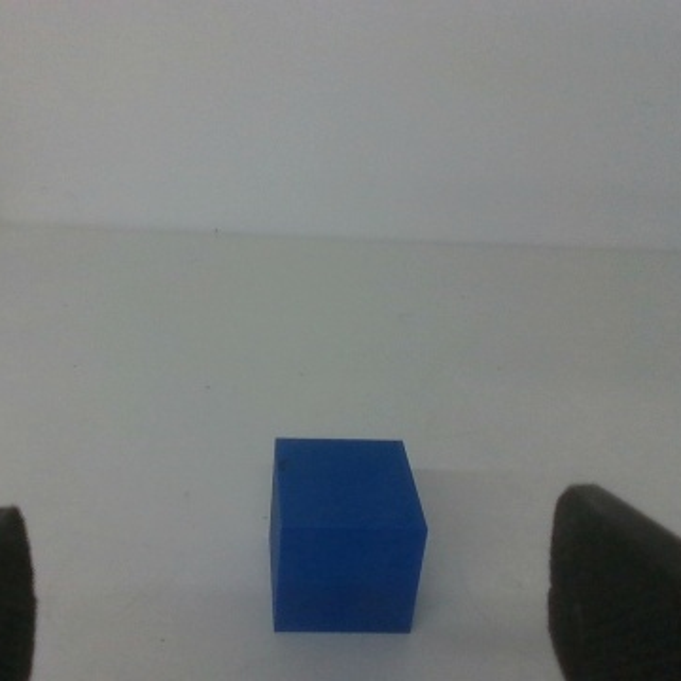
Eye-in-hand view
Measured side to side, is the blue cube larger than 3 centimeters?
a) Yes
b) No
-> a
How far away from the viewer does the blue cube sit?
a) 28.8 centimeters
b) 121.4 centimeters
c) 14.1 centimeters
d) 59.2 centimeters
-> a
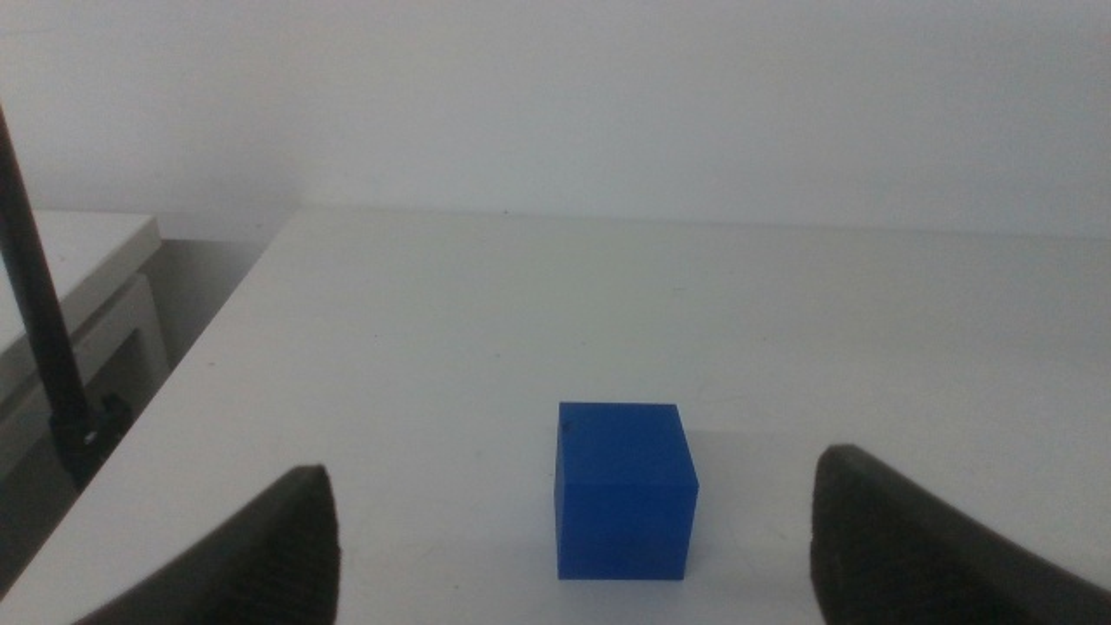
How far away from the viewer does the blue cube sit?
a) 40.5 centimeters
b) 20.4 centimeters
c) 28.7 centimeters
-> c
